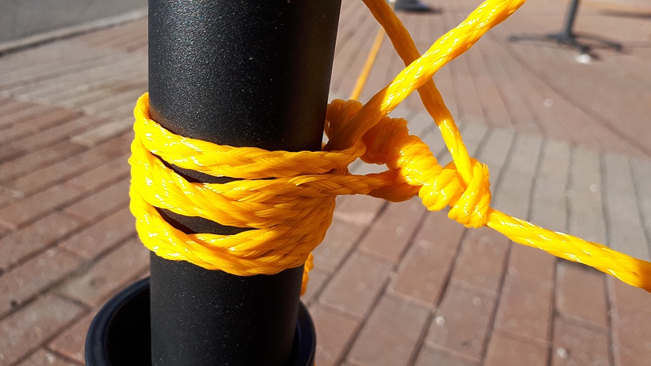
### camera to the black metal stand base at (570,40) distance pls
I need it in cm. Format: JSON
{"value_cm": 325}

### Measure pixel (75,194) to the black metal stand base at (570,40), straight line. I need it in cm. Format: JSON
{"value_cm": 237}

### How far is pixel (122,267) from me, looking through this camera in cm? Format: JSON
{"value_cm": 154}

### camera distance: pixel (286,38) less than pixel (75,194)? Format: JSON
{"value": true}

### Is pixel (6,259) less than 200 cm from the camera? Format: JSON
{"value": true}

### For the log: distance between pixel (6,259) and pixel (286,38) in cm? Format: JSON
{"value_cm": 93}

